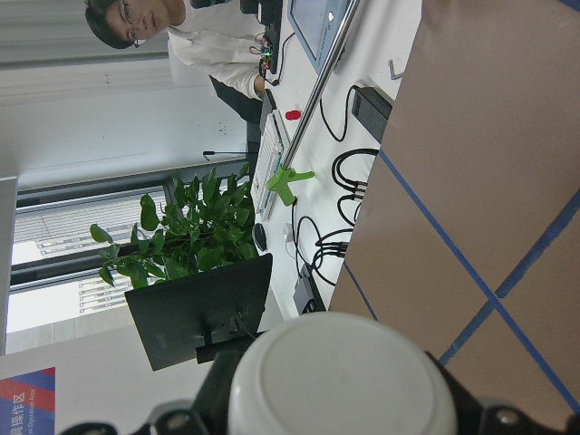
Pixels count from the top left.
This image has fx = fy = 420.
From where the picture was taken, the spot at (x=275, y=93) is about 113.6 cm away.
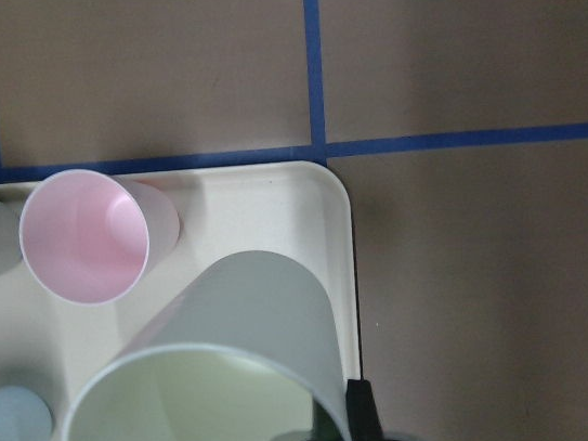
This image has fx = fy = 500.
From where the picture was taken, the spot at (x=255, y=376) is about 18.9 cm away.
